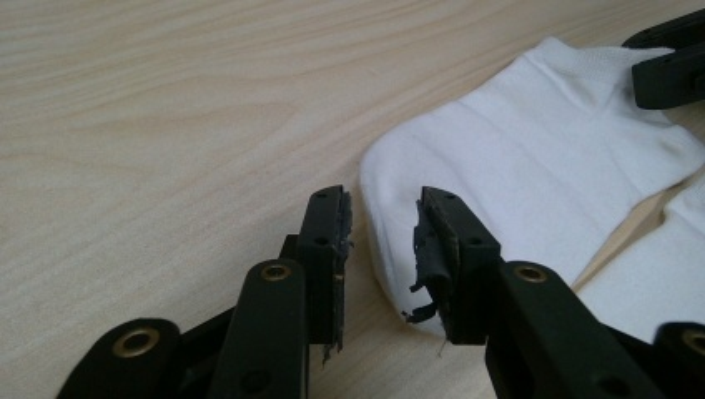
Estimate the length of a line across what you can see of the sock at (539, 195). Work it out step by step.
Real size ≈ 8.6 cm
Endpoints: (478, 89), (582, 267)
Size in the image = sqrt((582 - 478)^2 + (267 - 89)^2) = 206 px
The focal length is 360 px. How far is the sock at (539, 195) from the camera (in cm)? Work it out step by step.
Distance = focal length * real size / size in the image = 360 * 8.6 / 206 = 15.0 cm
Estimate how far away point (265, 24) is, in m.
0.157
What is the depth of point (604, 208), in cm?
15.0
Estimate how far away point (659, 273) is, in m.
0.141
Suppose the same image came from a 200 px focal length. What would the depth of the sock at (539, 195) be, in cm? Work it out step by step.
Distance = focal length * real size / size in the image = 200 * 8.6 / 206 = 8.3 cm
